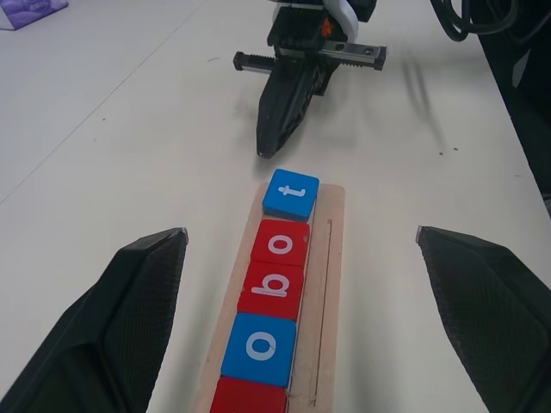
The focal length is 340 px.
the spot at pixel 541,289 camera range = 6 cm
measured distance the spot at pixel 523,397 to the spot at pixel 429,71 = 34 cm
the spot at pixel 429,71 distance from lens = 33 cm
